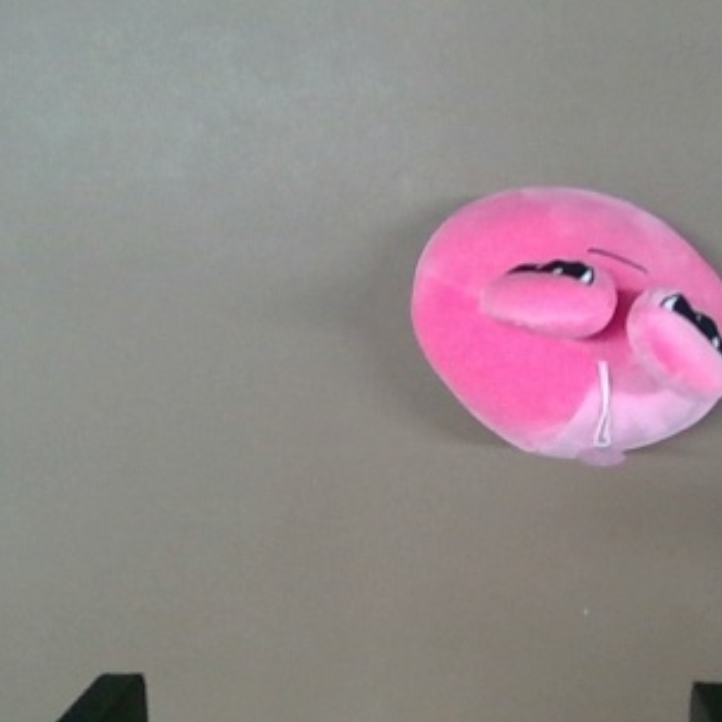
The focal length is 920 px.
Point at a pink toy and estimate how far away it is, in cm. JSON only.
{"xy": [573, 321], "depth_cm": 40.8}
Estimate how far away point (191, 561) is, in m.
0.64
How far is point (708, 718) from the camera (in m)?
0.14
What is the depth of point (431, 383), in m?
0.61
